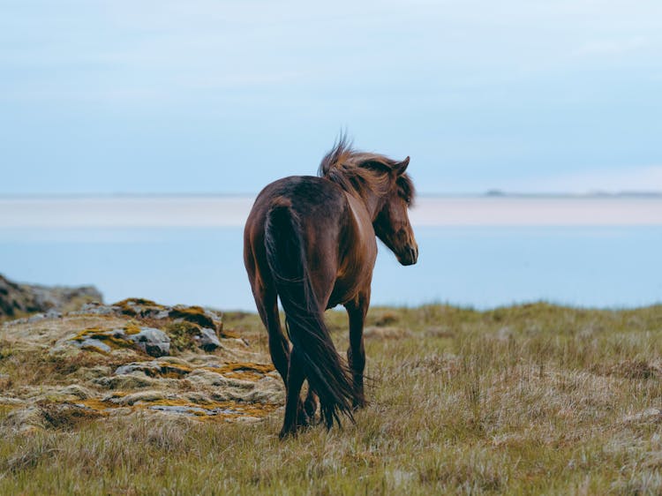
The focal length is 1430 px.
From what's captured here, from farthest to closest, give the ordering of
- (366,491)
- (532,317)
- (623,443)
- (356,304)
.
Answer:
1. (532,317)
2. (356,304)
3. (623,443)
4. (366,491)

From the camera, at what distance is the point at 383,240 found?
52.4ft

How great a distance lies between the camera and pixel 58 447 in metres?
11.1

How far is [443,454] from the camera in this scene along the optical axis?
10.5 meters

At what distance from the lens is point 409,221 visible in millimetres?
16234

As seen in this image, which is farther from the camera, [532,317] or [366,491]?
[532,317]

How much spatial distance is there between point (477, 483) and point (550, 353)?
1052 centimetres

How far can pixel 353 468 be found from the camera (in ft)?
34.1

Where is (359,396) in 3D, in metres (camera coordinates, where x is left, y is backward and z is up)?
(-0.24, -11.82, -1.23)

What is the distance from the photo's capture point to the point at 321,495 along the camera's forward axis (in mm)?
9297

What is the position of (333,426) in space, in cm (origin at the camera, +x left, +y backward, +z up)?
(-2, -1230, -154)

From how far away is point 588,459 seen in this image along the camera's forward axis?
1041 cm

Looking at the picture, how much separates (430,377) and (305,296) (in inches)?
212

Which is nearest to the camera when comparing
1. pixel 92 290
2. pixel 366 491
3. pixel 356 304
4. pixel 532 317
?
pixel 366 491

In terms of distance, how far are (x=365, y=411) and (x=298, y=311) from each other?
2206mm

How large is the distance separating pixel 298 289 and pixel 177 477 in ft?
6.71

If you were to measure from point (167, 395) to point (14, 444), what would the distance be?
318cm

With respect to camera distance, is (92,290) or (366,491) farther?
(92,290)

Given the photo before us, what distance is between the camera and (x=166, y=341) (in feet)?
60.3

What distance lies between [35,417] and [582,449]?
17.1ft

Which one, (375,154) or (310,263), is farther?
(375,154)

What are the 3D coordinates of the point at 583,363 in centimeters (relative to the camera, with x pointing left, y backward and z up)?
(-330, -1869, -150)

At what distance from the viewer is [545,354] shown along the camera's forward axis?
1948 centimetres
